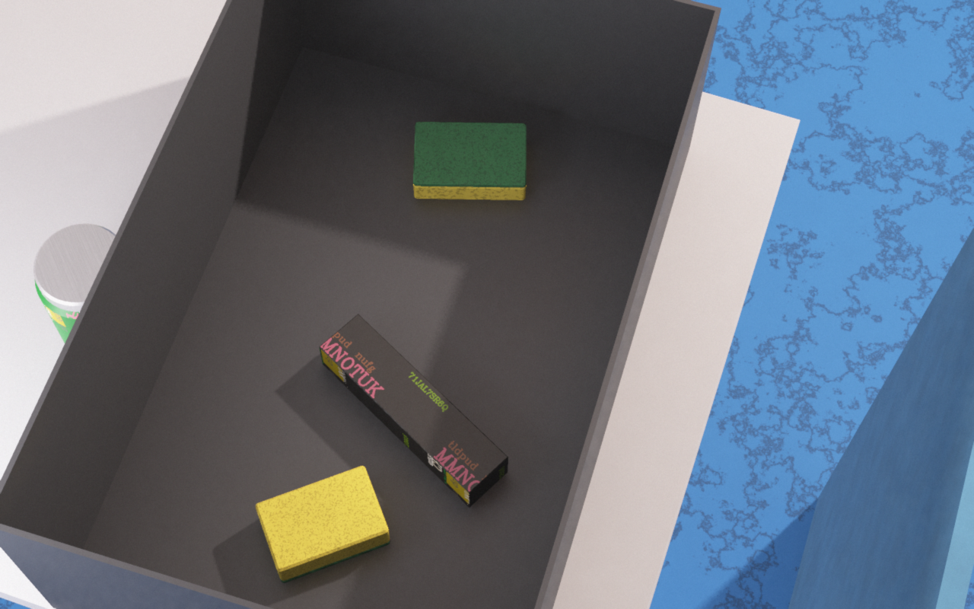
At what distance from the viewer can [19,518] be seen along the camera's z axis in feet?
3.935

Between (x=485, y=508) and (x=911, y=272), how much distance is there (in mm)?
1370

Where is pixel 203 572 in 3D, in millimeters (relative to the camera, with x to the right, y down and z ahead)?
(-239, 226, 1349)

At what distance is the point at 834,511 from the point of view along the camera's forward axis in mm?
2101

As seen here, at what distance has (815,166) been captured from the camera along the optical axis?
263.2 centimetres

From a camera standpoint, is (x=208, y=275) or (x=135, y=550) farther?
(x=208, y=275)

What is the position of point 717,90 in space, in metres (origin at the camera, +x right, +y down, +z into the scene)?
(0.388, -0.360, 2.696)

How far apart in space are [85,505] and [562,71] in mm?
580

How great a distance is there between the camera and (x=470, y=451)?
4.457 feet

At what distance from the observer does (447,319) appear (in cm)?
145.6

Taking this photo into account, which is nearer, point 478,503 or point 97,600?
point 97,600

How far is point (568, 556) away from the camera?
1360 mm

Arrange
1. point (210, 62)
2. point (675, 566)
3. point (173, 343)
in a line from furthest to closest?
point (675, 566) > point (173, 343) > point (210, 62)

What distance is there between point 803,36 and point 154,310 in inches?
65.88

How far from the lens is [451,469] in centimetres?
135.1

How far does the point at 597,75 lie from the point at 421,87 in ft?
0.619

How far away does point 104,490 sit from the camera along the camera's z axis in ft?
4.498
